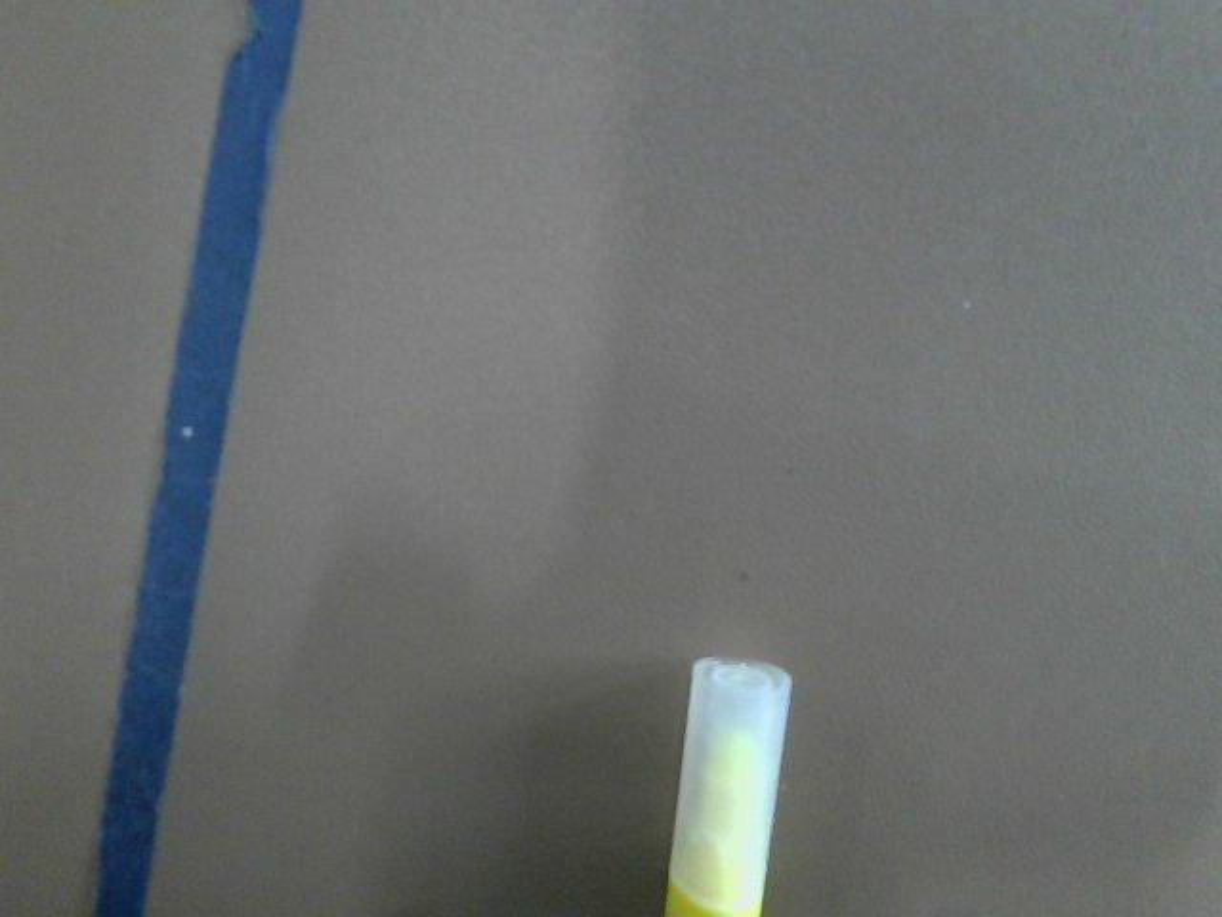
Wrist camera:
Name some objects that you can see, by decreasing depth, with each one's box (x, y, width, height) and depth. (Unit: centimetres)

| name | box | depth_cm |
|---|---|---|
| yellow translucent plastic tube | [664, 657, 126, 260] | 13.9 |
| blue tape strip | [95, 0, 205, 917] | 13.8 |

